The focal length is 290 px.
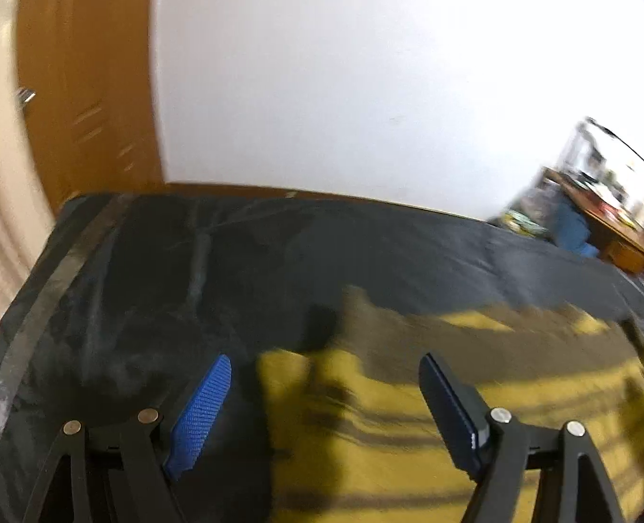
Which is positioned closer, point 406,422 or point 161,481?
point 161,481

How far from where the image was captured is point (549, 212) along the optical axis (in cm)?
128.0

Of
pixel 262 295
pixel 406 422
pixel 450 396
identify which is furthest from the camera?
pixel 262 295

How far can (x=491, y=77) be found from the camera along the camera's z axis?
1.052 metres

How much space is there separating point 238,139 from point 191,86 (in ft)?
1.331

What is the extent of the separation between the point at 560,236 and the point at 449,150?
0.798 meters

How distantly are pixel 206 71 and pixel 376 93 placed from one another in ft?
2.760

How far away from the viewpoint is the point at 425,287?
1.002ft

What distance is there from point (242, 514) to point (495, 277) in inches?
14.63

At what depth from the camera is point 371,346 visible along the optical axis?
0.229 metres

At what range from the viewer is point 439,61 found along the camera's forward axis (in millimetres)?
1061

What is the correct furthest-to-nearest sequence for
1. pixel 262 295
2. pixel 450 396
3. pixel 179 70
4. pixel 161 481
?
pixel 179 70 → pixel 262 295 → pixel 450 396 → pixel 161 481

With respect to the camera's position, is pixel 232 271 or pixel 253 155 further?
pixel 253 155

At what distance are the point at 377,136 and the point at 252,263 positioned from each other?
1293 millimetres

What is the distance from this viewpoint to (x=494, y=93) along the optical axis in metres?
1.103

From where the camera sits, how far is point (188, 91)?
123.5 centimetres

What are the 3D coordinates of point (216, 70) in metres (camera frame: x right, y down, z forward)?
(-0.518, -0.953, 1.165)

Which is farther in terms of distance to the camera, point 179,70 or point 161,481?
point 179,70

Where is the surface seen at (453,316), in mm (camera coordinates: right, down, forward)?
(131, 53, 269)

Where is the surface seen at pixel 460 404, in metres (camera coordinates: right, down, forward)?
(0.042, 0.043, 0.075)

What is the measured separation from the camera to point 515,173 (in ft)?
4.500

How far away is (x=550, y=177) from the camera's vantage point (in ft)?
4.071

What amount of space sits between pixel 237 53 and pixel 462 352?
149.1cm
